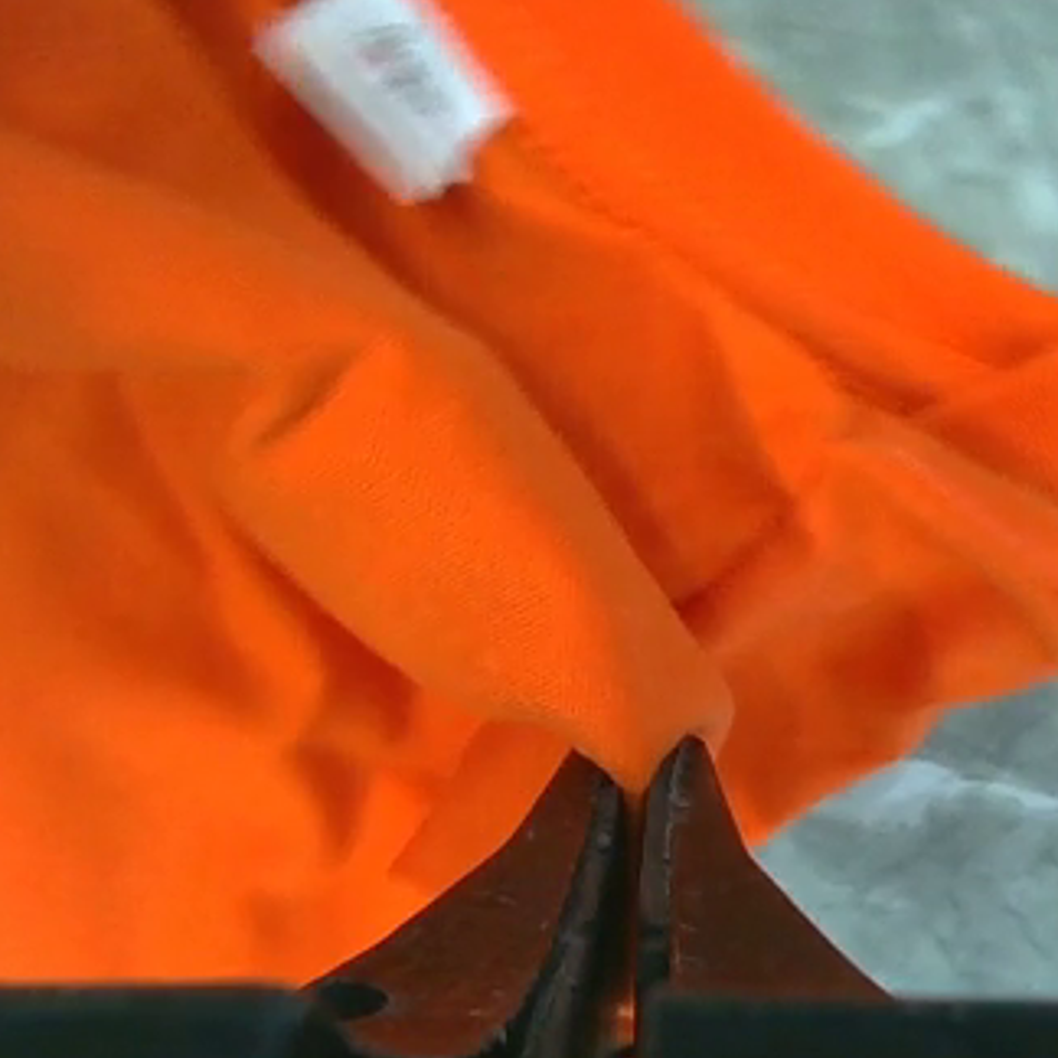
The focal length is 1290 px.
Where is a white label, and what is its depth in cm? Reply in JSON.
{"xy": [370, 53], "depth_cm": 16.2}
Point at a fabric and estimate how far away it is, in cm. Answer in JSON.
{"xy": [151, 527], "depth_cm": 17.3}
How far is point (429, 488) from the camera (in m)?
0.145
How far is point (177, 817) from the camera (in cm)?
17.9
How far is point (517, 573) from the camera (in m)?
0.143
